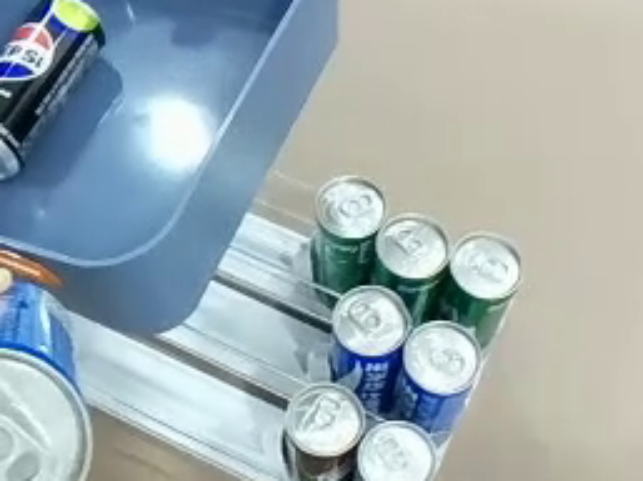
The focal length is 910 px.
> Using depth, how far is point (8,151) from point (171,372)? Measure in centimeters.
28.0
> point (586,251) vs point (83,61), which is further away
point (586,251)
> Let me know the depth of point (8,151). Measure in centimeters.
50.0
